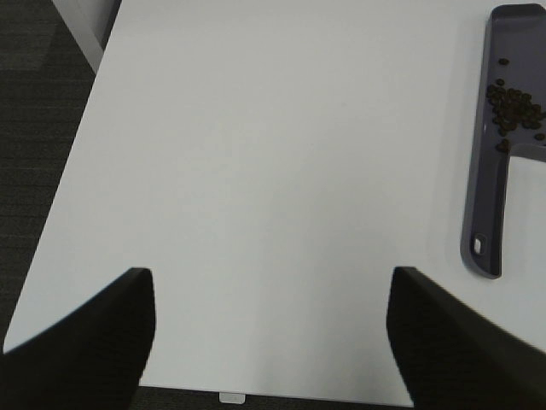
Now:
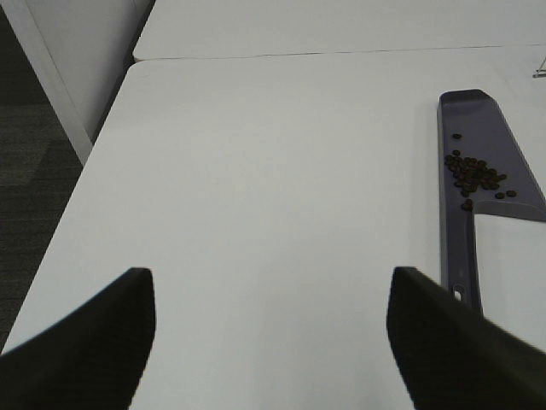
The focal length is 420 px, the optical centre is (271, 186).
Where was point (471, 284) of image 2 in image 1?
[493, 235]
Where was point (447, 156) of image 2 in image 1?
[489, 86]
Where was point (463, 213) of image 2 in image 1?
[497, 154]
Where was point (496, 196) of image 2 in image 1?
[535, 137]
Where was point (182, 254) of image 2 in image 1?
[200, 183]
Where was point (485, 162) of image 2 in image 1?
[529, 96]
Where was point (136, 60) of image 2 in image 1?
out of view
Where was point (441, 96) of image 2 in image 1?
[493, 10]
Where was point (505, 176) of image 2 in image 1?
out of view
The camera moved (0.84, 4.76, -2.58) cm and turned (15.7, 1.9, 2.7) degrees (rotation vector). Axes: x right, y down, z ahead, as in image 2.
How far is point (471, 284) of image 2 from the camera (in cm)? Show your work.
Same point in image 1: (493, 235)
Lens distortion: small
Corrected for the turn = (493, 235) rotated by (-15.7, -1.9, -2.7) degrees = (495, 345)
Parallax in y = 345 - 284 = 61 px
Pixels from centre = 345 - 186 = 159 px
Depth = (focal length × move down - pixels from centre × move ahead) / parallax = (420 × 4.76 - 159 × (-2.58)) / 61 = (1999.2 - (-410.22)) / 61 = 2409.42 / 61 = 39.5 cm
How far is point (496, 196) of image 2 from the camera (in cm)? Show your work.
Same point in image 1: (535, 137)
Lens distortion: small
Corrected for the turn = (535, 137) rotated by (-15.7, -1.9, -2.7) degrees = (517, 241)
Parallax in y = 241 - 196 = 45 px
Pixels from centre = 241 - 186 = 55 px
Depth = (focal length × move down - pixels from centre × move ahead) / parallax = (420 × 4.76 - 55 × (-2.58)) / 45 = (1999.2 - (-141.9)) / 45 = 2141.1 / 45 = 47.6 cm
